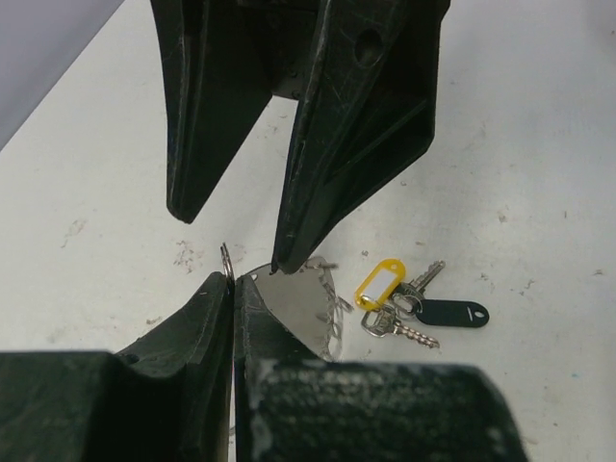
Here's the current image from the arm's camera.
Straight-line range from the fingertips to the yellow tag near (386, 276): 0.21 meters.
